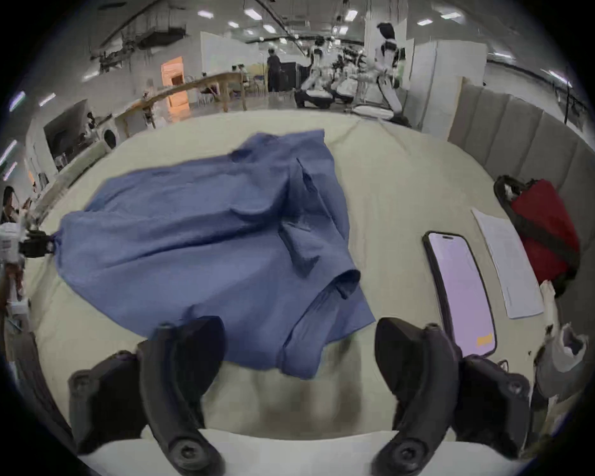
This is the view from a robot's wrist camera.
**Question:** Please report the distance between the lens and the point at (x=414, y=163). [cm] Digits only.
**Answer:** 32.7

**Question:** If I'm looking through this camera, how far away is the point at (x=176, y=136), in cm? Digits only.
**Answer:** 52.1

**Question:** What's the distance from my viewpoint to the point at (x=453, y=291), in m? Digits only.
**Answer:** 0.134

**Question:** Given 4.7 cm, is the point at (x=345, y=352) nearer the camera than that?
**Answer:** no

